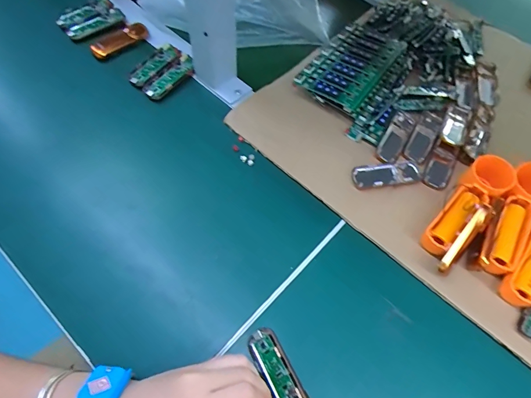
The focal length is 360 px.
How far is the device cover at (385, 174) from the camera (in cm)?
41.8
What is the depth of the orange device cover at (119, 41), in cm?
50.1
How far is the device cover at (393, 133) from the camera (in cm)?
44.3
